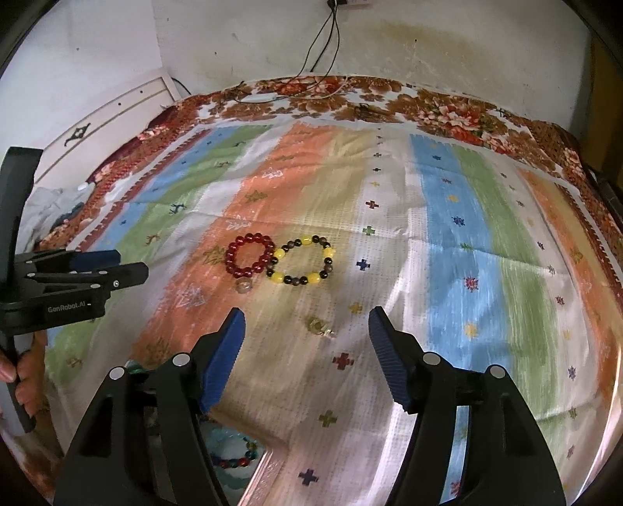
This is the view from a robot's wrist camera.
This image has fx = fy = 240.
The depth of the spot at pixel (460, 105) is 60.7 centimetres.
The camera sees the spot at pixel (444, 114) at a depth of 59.8 centimetres.
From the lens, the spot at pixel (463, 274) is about 25.1 centimetres away.
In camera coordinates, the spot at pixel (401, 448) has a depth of 14.1 centimetres.
